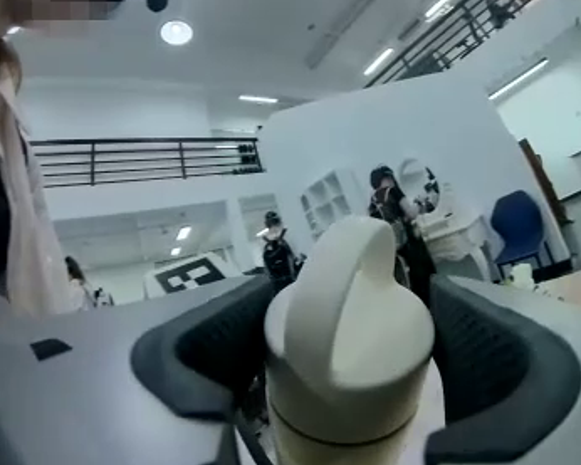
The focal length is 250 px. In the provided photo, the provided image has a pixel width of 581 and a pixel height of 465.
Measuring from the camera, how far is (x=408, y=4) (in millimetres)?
4194

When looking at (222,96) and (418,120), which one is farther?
(222,96)

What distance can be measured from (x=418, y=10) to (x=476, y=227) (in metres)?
6.547

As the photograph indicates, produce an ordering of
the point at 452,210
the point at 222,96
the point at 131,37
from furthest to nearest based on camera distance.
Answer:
the point at 222,96, the point at 131,37, the point at 452,210

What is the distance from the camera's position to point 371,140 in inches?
110.88

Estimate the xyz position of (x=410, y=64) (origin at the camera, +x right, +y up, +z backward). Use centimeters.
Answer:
(213.7, 300.8, -356.4)

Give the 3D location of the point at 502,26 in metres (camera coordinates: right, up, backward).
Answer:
(3.139, 2.941, -2.063)

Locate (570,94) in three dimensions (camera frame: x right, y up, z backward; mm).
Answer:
(4513, 1903, -2120)

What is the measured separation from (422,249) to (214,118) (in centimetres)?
559.8

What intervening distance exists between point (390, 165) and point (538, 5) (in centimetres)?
335.0

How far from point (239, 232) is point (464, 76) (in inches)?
163.70

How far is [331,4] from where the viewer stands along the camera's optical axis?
13.463ft

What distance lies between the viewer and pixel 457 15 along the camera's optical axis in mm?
2652

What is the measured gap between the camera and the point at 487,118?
1.734 metres

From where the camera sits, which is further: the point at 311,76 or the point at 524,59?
the point at 311,76

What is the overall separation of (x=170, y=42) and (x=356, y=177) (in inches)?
160.56

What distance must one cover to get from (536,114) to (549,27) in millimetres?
1552

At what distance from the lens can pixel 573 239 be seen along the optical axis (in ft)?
6.119

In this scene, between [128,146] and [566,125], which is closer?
[566,125]

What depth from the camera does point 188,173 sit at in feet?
15.329

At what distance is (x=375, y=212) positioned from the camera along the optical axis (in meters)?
2.062

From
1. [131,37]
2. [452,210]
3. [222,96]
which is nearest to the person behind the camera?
[452,210]

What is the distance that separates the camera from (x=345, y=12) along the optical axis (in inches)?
171.86
